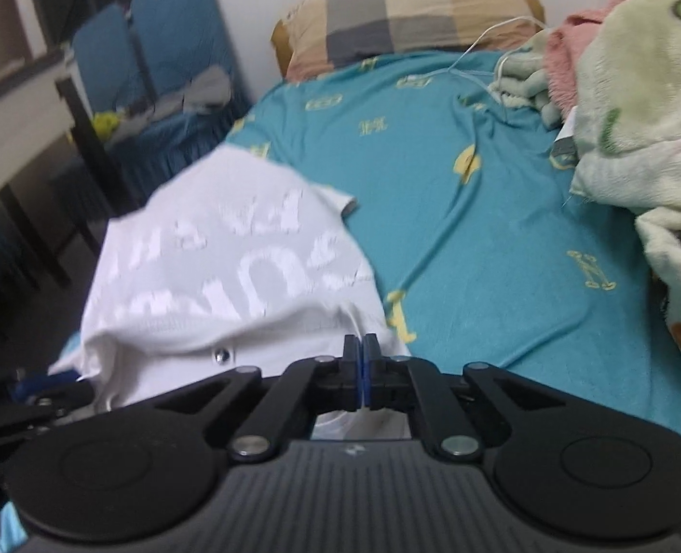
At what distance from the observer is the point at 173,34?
1.006m

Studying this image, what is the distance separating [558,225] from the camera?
310mm

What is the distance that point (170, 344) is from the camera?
0.717 feet

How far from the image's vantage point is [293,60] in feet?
2.886

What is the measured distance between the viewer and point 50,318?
1.131 metres

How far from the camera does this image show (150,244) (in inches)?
11.05

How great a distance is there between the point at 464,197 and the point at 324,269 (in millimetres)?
171

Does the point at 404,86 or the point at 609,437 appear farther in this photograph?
the point at 404,86

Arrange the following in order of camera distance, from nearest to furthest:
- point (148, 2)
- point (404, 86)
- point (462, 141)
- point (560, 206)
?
point (560, 206) → point (462, 141) → point (404, 86) → point (148, 2)

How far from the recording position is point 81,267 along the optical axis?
1.314 metres

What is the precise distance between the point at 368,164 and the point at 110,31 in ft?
4.409

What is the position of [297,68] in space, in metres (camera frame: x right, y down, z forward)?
(-0.121, -0.558, 0.850)

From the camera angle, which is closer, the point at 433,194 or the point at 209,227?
the point at 209,227

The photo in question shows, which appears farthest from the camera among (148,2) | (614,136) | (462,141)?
(148,2)

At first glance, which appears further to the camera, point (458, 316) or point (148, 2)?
point (148, 2)

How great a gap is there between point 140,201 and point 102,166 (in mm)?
395

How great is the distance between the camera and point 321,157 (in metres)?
0.483

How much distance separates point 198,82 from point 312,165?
0.919 metres

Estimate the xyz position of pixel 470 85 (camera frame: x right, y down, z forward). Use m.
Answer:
(0.246, -0.363, 0.581)

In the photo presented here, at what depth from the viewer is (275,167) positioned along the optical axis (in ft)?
1.105

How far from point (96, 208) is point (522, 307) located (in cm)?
132.7

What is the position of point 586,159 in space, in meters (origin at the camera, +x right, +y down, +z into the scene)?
(0.233, -0.108, 0.269)

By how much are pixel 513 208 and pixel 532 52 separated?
0.436 m
